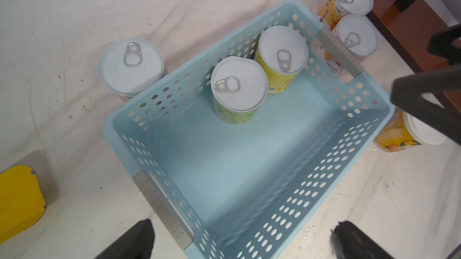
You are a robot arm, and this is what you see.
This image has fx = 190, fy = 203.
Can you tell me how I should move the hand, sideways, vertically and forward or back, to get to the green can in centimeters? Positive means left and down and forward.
[1, -2, 18]
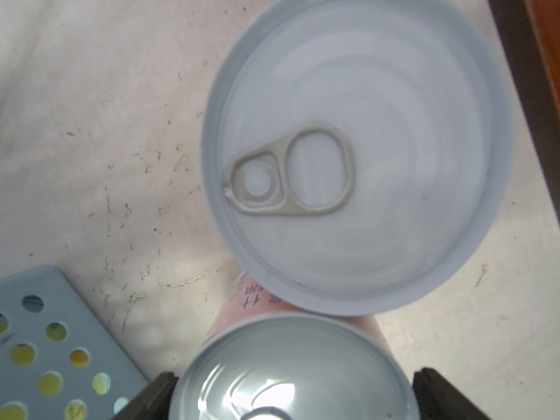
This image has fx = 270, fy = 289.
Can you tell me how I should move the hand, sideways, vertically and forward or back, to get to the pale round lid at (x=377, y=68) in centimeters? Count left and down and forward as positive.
[-2, -9, 1]
